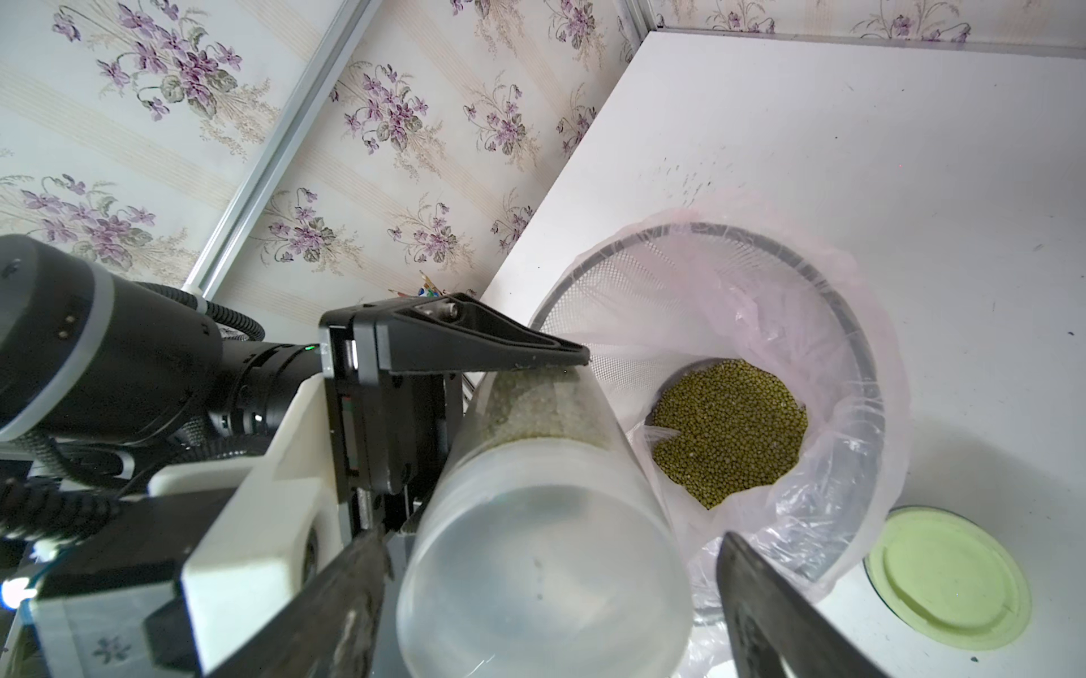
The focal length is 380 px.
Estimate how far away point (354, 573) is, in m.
0.084
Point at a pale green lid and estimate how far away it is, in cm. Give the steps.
Position in the image: (944, 575)
Edge pixels: (922, 632), (981, 529)
Apparent size = sqrt((981 - 922)**2 + (632 - 529)**2) = 119 px
True size ~ 7.7 cm
Distance = focal length * true size / apparent size = 380 * 7.7 / 119 = 24.6 cm
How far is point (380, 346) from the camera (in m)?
0.142
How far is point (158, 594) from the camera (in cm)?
7.8
